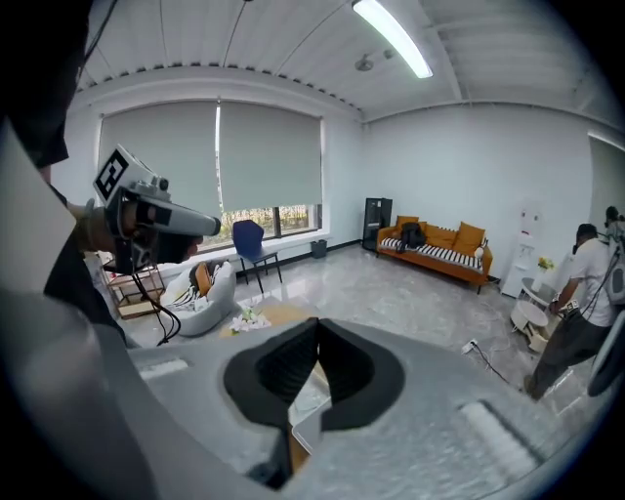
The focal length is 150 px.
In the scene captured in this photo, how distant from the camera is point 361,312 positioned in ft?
4.529

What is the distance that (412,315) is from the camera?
1.248 m

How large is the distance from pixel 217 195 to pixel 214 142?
76.7 centimetres

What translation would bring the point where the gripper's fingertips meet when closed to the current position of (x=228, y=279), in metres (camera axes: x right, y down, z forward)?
(-0.890, 0.285, 1.255)

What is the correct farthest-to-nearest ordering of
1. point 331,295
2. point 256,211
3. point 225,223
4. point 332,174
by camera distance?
point 332,174, point 256,211, point 225,223, point 331,295

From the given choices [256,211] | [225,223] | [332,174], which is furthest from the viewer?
[332,174]

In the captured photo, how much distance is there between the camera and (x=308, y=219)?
9.833 ft

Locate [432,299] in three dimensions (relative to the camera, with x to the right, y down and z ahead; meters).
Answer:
(1.368, 0.619, 1.421)

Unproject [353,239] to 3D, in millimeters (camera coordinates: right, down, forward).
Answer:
(875, -165, 3405)

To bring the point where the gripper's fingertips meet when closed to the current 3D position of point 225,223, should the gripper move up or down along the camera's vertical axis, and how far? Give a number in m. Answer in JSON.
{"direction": "up", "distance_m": 0.418}

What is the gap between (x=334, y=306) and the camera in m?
1.504

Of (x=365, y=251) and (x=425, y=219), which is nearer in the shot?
(x=425, y=219)

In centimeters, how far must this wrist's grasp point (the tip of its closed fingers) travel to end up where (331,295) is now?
167.3

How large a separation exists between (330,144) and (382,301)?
106.16 inches

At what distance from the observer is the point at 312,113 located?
2109mm

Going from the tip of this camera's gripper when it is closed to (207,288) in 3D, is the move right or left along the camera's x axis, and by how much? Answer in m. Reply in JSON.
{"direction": "left", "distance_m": 1.130}

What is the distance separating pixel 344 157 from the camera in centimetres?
264.3

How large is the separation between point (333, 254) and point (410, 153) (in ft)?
8.053

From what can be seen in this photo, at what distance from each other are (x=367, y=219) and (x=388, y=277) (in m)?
1.396

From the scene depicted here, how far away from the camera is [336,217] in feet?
9.600

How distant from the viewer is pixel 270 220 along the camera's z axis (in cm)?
248.3

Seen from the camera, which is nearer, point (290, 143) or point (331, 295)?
point (331, 295)

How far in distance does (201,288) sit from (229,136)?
2037 millimetres

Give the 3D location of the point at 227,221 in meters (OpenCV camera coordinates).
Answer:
(-1.371, -0.396, 2.065)

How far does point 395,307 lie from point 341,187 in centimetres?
232.1

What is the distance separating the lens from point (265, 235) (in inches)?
98.81

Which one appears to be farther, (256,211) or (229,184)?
(256,211)
